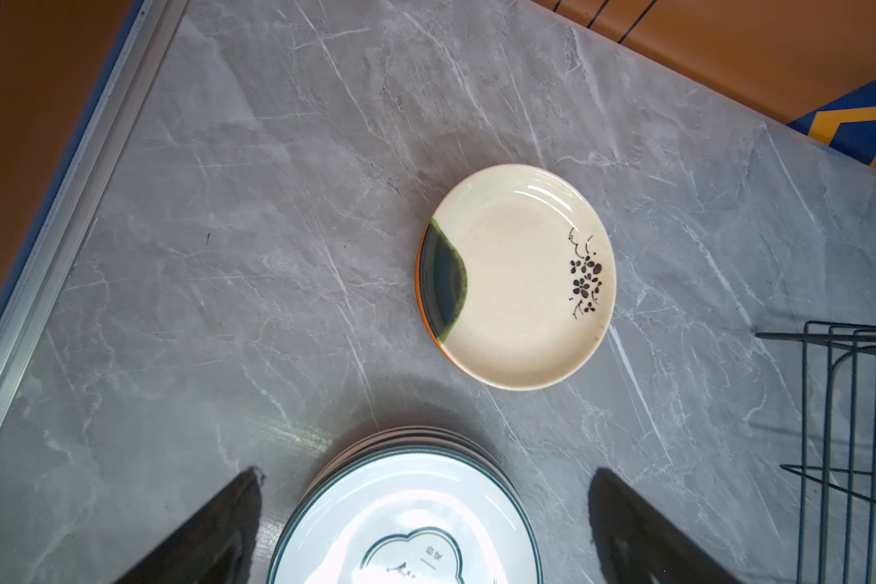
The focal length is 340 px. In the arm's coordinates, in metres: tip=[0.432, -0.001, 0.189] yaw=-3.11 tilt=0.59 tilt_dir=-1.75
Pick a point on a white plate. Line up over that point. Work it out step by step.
White plate: pixel (404, 529)
Going straight down, the gripper lands at: (392, 391)
Error right in the image ≈ 0.007 m
Error up in the image ≈ -0.083 m
Image right, in the arm's axes = (cos(yaw), sin(yaw)) = (cos(-3.11), sin(-3.11)) = (-1.000, -0.032)
Image up, in the arm's axes = (-sin(yaw), cos(yaw)) = (0.032, -1.000)
Move = error right × image right + error up × image up = 0.007 × (-1.000, -0.032) + (-0.083) × (0.032, -1.000) = (-0.010, 0.083) m
Target = tip + move = (0.432, -0.001) + (-0.010, 0.083) = (0.422, 0.082) m
Length of the move = √((-0.010)² + 0.083²) = 0.084 m
Already lined up (within 0.02 m)? 0.084 ≥ 0.02, so no
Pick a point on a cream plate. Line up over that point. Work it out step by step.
Cream plate: pixel (516, 277)
Going straight down, the gripper lands at: (392, 391)
Error right in the image ≈ 0.096 m
Error up in the image ≈ 0.082 m
Image right, in the arm's axes = (cos(yaw), sin(yaw)) = (cos(-3.11), sin(-3.11)) = (-1.000, -0.032)
Image up, in the arm's axes = (-sin(yaw), cos(yaw)) = (0.032, -1.000)
Move = error right × image right + error up × image up = 0.096 × (-1.000, -0.032) + 0.082 × (0.032, -1.000) = (-0.093, -0.085) m
Target = tip + move = (0.432, -0.001) + (-0.093, -0.085) = (0.339, -0.086) m
Length of the move = √((-0.093)² + (-0.085)²) = 0.126 m
Already lined up (within 0.02 m)? 0.126 ≥ 0.02, so no
